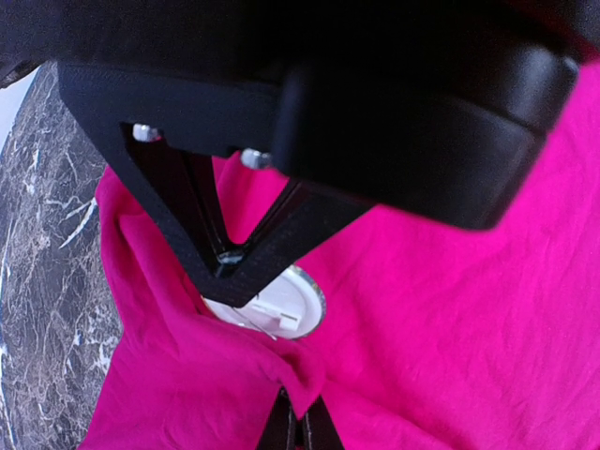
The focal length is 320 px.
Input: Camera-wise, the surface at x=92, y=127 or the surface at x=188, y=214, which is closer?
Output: surface at x=92, y=127
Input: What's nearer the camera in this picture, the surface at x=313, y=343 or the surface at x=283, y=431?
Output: surface at x=283, y=431
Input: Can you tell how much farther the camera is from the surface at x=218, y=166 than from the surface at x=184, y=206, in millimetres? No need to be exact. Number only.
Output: 93
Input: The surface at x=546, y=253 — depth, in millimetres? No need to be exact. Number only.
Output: 133
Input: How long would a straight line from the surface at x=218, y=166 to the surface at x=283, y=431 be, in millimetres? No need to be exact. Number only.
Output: 135
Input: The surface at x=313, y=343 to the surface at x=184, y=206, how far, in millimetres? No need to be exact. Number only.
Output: 103
